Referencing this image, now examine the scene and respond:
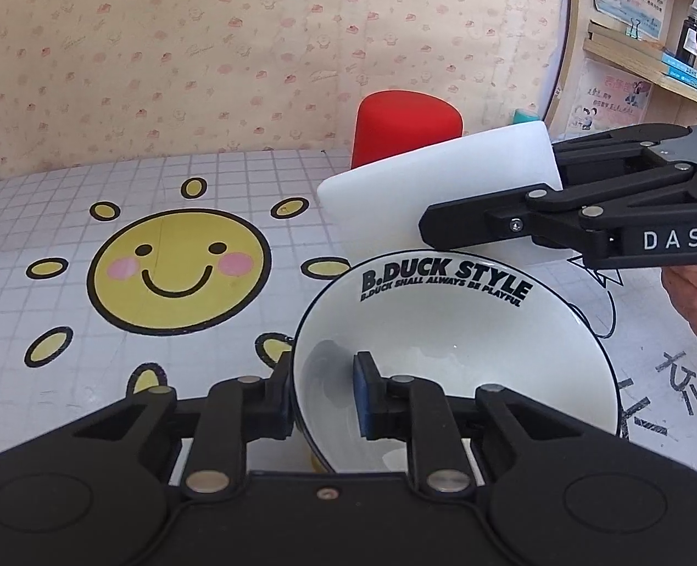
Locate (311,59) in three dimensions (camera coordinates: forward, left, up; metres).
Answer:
(0.314, 0.030, 0.193)

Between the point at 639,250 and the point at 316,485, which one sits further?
the point at 639,250

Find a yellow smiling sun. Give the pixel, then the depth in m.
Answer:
(179,272), 0.233 m

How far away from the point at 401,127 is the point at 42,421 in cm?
26.7

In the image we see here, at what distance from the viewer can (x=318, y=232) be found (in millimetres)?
278

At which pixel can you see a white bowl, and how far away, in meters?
(462,346), 0.170 meters

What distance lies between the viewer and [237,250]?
0.254 metres

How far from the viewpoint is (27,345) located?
0.567 feet

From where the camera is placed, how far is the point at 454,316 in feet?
0.543

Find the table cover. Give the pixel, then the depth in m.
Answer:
[1,247], 0.223 m

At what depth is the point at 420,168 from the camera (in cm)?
15.7

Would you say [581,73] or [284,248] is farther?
[581,73]

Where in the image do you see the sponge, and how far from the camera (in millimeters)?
(418,192), 160 millimeters

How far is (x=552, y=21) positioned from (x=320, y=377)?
0.418 m

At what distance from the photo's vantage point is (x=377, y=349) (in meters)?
0.164

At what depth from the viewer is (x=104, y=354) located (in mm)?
181

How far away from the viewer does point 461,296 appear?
161mm

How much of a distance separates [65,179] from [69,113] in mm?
62

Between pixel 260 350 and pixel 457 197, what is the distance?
11.9 centimetres

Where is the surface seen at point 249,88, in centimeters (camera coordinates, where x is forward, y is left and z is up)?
(32.3, 8.6, 17.1)

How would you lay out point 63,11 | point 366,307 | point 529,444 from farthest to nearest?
1. point 63,11
2. point 366,307
3. point 529,444
